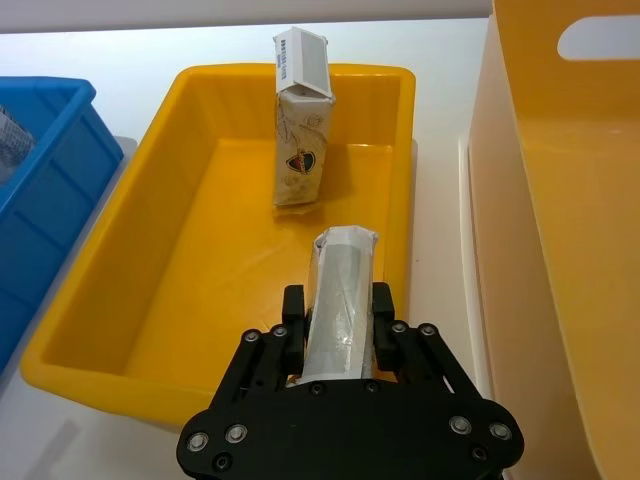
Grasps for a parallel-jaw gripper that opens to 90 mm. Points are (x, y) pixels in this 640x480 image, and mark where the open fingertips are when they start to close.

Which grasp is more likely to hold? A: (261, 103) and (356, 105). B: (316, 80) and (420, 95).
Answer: A

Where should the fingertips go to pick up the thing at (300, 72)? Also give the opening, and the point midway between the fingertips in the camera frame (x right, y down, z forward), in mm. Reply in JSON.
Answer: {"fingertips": [[265, 103], [348, 89]], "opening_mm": 54, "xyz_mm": [-10, -91, 250]}

